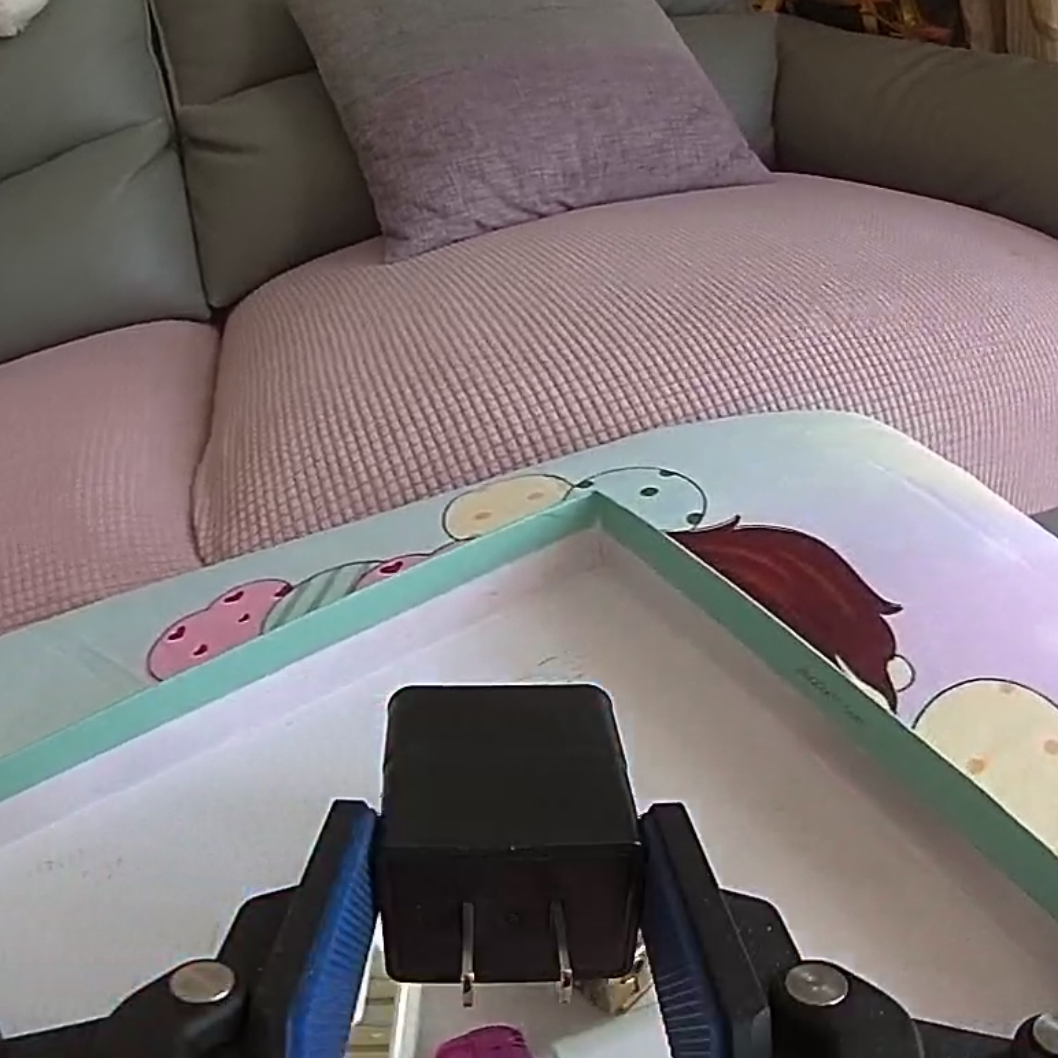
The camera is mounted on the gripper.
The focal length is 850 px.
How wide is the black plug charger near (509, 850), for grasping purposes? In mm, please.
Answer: 34 millimeters
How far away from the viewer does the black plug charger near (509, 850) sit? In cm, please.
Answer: 10.6 centimeters
